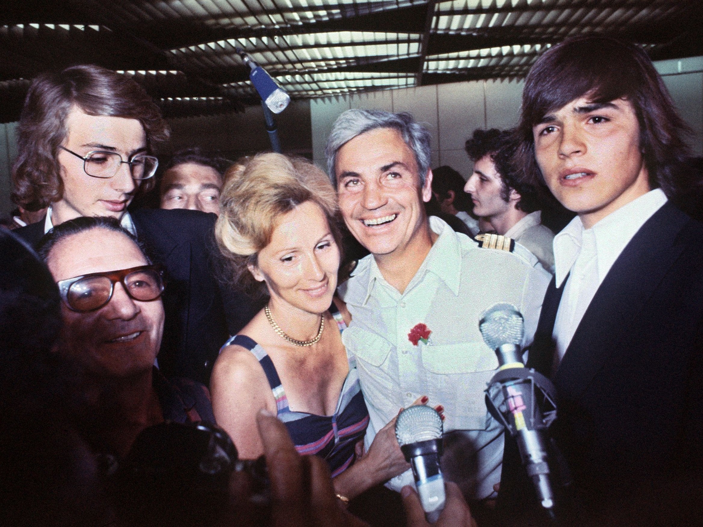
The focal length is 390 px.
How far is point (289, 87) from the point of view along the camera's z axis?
138 inches

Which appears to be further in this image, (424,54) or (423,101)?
(423,101)

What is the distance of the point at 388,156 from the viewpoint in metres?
1.12

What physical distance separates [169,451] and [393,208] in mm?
840

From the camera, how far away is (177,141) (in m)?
3.41

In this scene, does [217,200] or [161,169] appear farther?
[217,200]

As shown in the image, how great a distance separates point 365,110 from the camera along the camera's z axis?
3.67 ft

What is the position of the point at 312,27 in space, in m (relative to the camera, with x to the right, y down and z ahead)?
(-0.26, -1.61, 2.65)

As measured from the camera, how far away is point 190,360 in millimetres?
924

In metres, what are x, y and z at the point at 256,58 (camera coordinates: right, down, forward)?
(-0.75, -1.61, 3.07)

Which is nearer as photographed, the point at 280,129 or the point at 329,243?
the point at 329,243

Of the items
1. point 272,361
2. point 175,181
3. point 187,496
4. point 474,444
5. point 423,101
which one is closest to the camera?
point 187,496

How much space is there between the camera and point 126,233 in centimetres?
72

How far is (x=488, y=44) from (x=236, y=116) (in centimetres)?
376

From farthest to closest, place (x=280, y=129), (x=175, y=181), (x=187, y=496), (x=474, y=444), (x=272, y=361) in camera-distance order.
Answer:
1. (x=280, y=129)
2. (x=175, y=181)
3. (x=474, y=444)
4. (x=272, y=361)
5. (x=187, y=496)

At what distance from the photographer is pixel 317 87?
10.5ft

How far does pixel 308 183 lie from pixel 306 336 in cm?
39

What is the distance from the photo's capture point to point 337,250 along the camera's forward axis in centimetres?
101

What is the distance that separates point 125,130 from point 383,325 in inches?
31.2

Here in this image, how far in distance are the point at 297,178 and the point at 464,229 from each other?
134 cm

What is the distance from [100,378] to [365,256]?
0.99 meters

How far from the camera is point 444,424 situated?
103 cm

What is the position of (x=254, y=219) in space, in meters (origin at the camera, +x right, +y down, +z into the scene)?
(-0.22, -0.10, 0.90)
